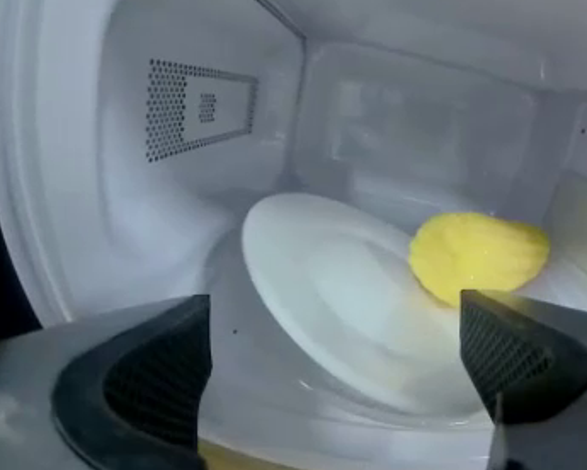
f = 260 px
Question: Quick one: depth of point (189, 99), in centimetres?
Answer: Depth: 13.5 cm.

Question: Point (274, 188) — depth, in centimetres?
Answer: The camera is 26.8 cm from point (274, 188).

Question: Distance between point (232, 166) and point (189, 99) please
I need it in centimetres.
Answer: My estimate is 7.6 cm.

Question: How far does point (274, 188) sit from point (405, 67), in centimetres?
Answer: About 18.6 cm, straight-line.

